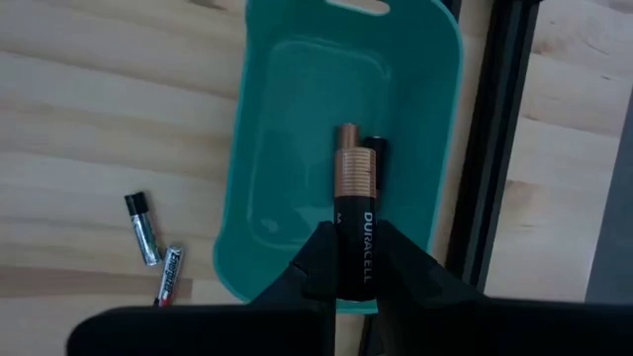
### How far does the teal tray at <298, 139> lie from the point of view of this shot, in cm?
20.1 cm

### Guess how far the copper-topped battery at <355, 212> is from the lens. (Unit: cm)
10.1 cm

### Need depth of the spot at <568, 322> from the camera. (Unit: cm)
3.5 cm

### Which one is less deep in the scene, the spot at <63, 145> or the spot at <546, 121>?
the spot at <63, 145>

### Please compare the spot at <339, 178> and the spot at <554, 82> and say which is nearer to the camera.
the spot at <339, 178>

